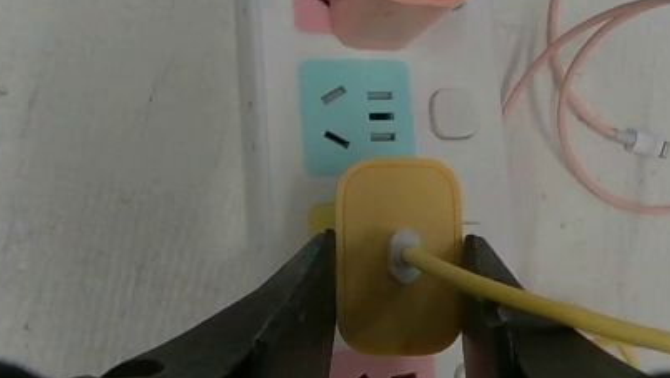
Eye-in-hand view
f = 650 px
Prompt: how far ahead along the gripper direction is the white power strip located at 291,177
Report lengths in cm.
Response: The white power strip located at 291,177: 4.7 centimetres.

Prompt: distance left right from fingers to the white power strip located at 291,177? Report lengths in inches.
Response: I'd say 1.4 inches left.

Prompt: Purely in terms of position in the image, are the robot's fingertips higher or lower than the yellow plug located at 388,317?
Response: The robot's fingertips are higher in the image.

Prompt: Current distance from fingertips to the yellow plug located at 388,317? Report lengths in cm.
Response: Estimated at 1.7 centimetres.

